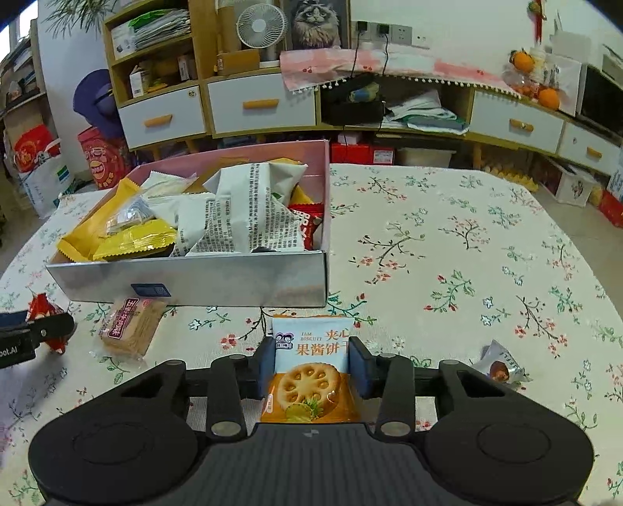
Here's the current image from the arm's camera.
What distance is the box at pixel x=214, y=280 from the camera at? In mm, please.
Roughly 176 millimetres

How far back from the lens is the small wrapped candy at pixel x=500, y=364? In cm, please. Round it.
Roughly 13 centimetres

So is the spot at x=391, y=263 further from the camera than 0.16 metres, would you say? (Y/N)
Y

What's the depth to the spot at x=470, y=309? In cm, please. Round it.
Roughly 19 centimetres

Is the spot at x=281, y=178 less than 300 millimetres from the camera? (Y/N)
Y

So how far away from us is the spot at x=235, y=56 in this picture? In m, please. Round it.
Roughly 0.74 metres

